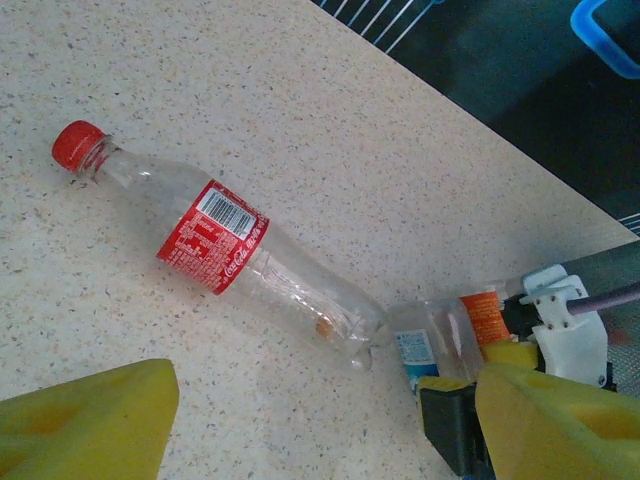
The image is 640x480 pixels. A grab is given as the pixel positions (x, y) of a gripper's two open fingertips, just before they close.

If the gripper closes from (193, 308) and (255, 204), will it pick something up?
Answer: Yes

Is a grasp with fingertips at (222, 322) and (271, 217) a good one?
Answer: Yes

